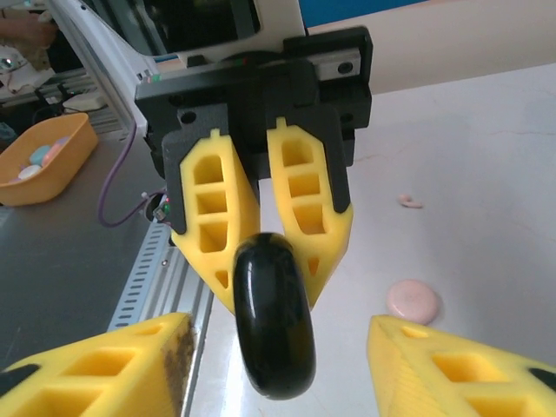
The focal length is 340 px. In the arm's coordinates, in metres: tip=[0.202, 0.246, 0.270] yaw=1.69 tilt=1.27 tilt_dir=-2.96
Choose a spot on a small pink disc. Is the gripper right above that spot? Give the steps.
Small pink disc: at (413, 300)
Going straight down, the gripper lands at: (281, 330)
Offset right in the picture ≈ 0.088 m
Offset up in the picture ≈ 0.137 m
Picture right, in the arm's axes = (cos(yaw), sin(yaw)) = (cos(1.69), sin(1.69)) = (-0.119, 0.993)
Picture up, in the arm's axes = (-sin(yaw), cos(yaw)) = (-0.993, -0.119)
Move = offset right · picture right + offset up · picture up = 0.088 · (-0.119, 0.993) + 0.137 · (-0.993, -0.119) = (-0.147, 0.071) m
Target = tip + move = (0.202, 0.246) + (-0.147, 0.071) = (0.055, 0.317) m
Length of the move = √((-0.147)² + 0.071²) = 0.163 m
Lined up (within 0.02 m)? 0.163 ≥ 0.02, so no
